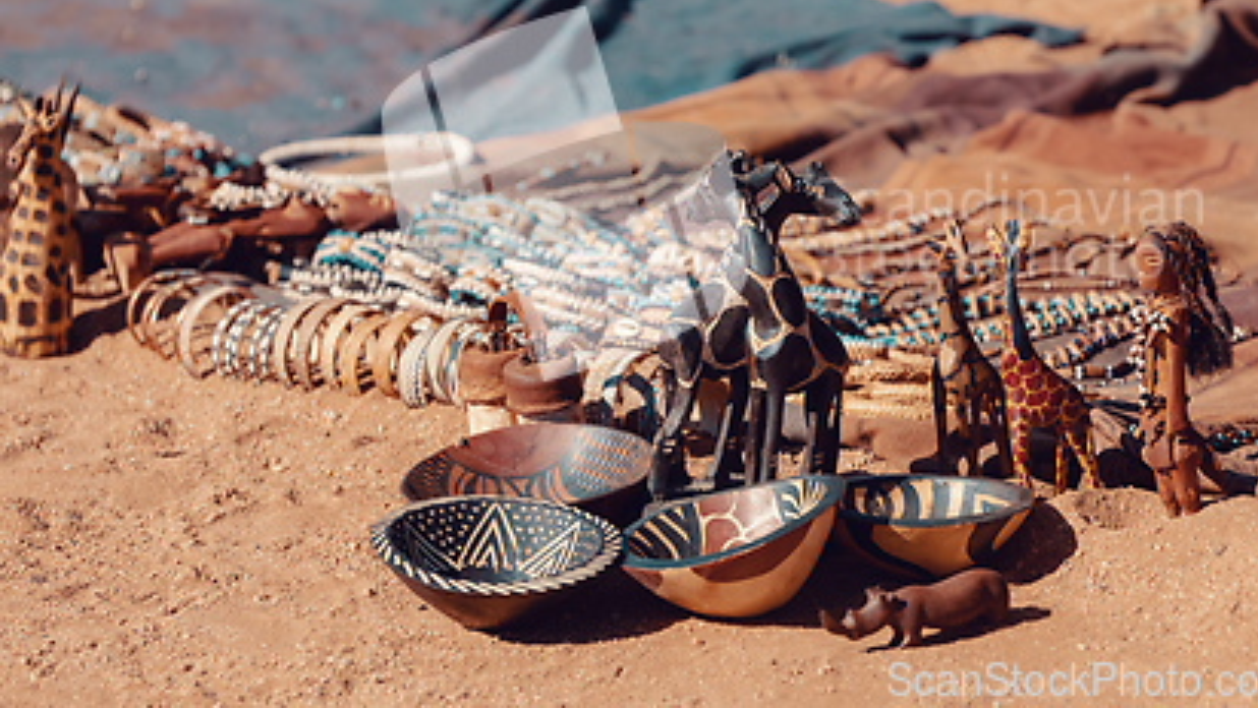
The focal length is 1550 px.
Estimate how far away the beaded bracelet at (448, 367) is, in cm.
478.9
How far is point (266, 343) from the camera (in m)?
5.121
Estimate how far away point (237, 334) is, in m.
5.189
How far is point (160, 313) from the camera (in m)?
5.410
